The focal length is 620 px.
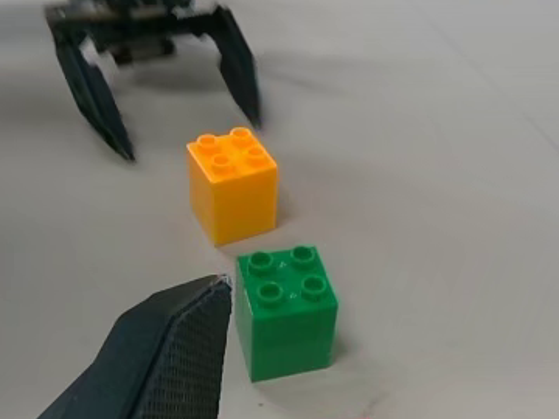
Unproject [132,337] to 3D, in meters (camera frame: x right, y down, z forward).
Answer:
(-0.018, 0.016, 0.077)

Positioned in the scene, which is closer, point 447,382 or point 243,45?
point 447,382

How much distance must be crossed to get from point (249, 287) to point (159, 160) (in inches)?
5.17

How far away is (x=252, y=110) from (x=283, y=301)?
16.5 cm

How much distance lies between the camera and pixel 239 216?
28.6 centimetres

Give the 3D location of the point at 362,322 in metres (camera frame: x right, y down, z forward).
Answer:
(0.036, 0.048, 0.260)

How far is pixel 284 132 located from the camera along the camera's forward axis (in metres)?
0.359

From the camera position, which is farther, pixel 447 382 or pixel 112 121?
pixel 112 121

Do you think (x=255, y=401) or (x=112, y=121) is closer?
(x=255, y=401)

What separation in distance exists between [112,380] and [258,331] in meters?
0.153

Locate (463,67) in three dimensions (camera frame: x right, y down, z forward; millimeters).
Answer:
(136, -105, 442)

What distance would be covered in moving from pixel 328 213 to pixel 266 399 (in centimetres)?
11.0

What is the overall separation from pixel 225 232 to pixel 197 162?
34mm

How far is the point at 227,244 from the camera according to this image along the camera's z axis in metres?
0.291

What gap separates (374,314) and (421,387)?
0.130 feet

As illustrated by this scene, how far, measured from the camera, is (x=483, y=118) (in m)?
0.391

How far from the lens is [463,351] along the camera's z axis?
0.249 metres

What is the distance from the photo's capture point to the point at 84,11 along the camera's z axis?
33.5 centimetres

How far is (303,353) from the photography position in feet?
0.765

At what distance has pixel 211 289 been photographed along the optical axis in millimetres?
95

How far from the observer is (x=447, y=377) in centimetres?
23.9
